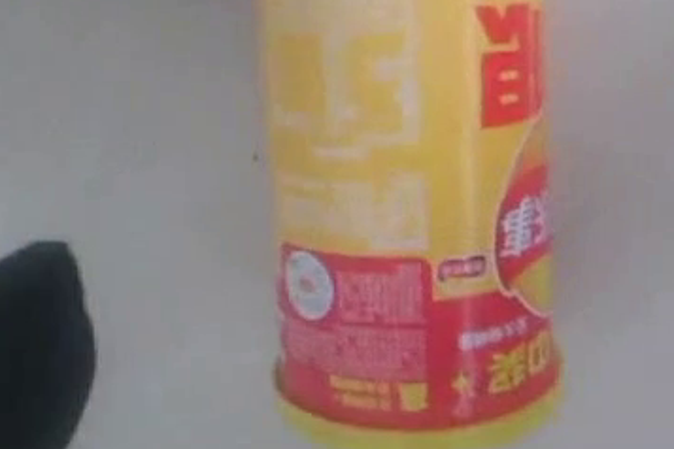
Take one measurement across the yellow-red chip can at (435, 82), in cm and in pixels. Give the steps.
Real span ≈ 6.0 cm
Edge pixels: (267, 89), (546, 78)
Span in pixels = √((546 - 267)² + (89 - 78)²) = 279 px
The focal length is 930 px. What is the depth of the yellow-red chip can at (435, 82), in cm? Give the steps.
Distance from the camera = focal length · real span / span in pixels = 930 · 6.0 / 279 = 20.0 cm
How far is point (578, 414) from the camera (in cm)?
25.9
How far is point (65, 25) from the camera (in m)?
0.26
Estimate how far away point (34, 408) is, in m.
0.11
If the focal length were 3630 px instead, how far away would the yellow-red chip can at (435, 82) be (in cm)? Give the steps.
Distance from the camera = focal length · real span / span in pixels = 3630 · 6.0 / 279 = 78.1 cm
